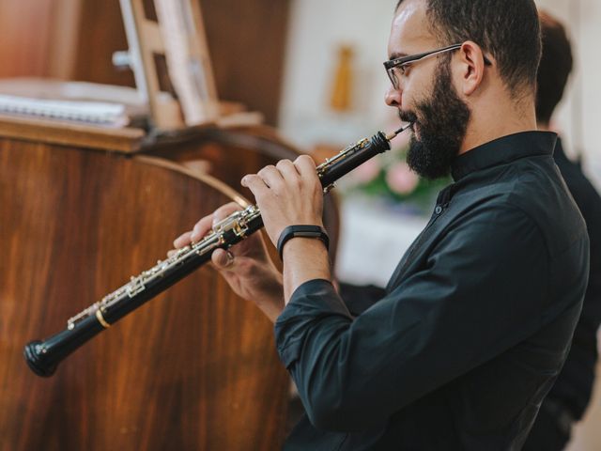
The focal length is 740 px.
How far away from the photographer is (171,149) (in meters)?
2.02

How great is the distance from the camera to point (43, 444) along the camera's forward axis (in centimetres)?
160

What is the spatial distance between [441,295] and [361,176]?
3088 millimetres

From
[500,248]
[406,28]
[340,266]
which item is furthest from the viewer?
[340,266]

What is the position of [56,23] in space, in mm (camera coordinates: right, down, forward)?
(-1172, -973, 3545)

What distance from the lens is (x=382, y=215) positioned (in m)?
3.96

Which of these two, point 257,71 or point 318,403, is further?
point 257,71

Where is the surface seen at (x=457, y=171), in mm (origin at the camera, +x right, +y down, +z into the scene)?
(255, -87, 1194)

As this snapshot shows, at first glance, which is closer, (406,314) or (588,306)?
(406,314)

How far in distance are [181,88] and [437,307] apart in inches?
60.9

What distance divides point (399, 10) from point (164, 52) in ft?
3.79

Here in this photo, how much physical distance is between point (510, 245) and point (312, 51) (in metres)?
5.10

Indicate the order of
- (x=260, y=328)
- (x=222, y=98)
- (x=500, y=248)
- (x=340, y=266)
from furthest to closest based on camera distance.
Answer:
(x=222, y=98) > (x=340, y=266) > (x=260, y=328) > (x=500, y=248)

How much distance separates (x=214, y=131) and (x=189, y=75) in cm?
26

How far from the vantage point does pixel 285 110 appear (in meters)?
5.88

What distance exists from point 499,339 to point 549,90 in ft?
3.63

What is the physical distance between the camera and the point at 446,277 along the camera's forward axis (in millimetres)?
983

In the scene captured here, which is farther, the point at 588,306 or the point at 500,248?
the point at 588,306

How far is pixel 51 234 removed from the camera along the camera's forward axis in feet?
5.20

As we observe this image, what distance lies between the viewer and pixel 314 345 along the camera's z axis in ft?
3.34

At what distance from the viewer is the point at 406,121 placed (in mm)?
1209

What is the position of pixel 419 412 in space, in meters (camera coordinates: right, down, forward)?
(0.18, 0.29, 1.13)

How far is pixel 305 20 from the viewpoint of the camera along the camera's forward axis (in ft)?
19.1
